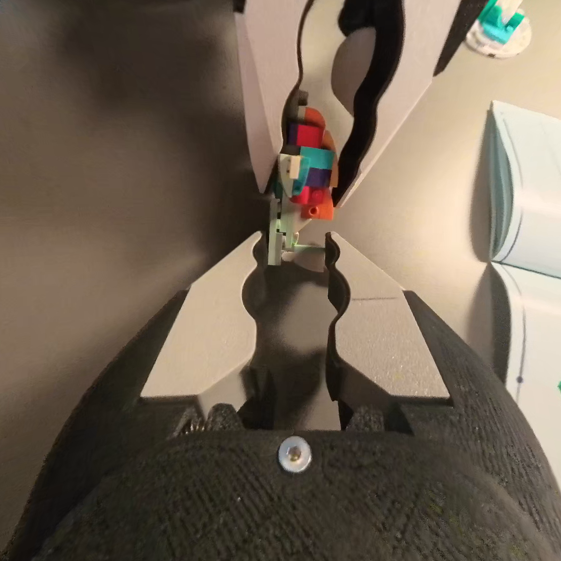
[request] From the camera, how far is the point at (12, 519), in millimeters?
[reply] Somewhere near 126 mm.
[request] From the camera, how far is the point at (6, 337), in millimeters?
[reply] Somewhere near 139 mm.
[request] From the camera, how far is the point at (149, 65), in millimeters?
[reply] Somewhere near 173 mm.
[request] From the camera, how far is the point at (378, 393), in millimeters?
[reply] Somewhere near 65 mm.
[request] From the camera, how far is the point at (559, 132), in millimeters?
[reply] Somewhere near 180 mm.
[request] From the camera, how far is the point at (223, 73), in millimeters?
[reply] Somewhere near 176 mm.
